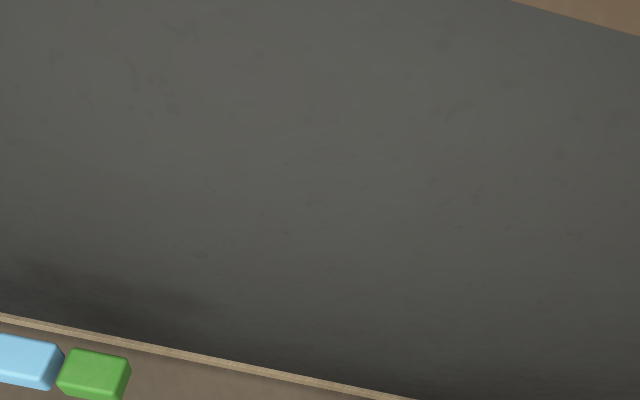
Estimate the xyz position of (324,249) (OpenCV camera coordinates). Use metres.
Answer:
(0.013, 0.144, 1.396)

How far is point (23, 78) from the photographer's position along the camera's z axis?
3.316ft

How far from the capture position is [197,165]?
116.4 centimetres

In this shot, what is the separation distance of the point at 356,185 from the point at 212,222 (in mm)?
465

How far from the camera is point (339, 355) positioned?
2.11 m

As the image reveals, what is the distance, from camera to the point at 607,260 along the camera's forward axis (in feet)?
4.05

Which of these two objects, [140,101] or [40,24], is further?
[140,101]

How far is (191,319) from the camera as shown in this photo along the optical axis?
2015 mm

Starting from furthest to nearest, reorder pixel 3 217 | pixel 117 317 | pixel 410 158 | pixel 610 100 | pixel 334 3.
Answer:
pixel 117 317 → pixel 3 217 → pixel 410 158 → pixel 610 100 → pixel 334 3

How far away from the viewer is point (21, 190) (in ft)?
4.52

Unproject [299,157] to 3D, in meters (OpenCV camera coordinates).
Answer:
(-0.046, -0.096, 1.086)

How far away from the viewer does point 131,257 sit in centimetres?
162.3

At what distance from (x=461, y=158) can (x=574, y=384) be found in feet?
4.87

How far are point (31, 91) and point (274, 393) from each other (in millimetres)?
1887

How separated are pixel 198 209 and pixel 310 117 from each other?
503 millimetres

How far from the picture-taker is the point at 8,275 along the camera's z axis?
191.6 cm

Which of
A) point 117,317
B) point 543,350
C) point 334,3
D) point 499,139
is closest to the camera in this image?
point 334,3

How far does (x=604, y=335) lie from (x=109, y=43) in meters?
1.67

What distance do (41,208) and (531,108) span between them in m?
1.36

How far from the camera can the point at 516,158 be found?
3.247 feet

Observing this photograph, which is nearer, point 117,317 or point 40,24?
point 40,24

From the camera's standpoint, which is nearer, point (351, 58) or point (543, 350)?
point (351, 58)

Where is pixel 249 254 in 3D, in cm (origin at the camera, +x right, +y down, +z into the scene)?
(-21.8, 16.9, 148.6)
